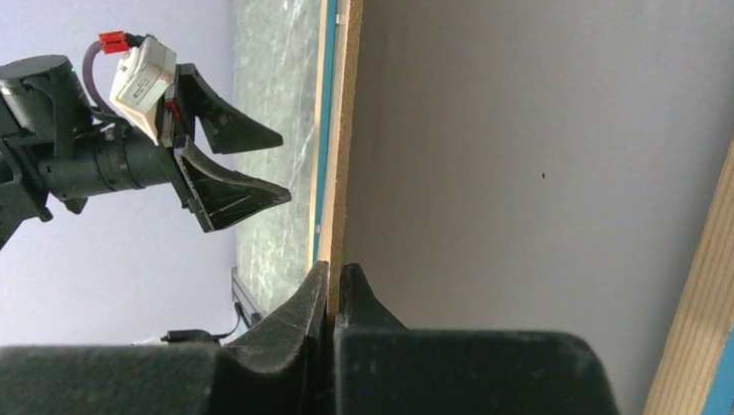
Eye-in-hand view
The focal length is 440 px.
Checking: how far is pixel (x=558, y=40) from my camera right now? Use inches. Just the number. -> 7.7
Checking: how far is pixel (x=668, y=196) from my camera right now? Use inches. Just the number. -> 6.2
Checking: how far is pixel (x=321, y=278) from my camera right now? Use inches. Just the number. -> 4.8
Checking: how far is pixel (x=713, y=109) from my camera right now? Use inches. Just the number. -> 5.7
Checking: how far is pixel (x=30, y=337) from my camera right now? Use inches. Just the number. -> 29.1
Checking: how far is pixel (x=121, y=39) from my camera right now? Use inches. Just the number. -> 13.0
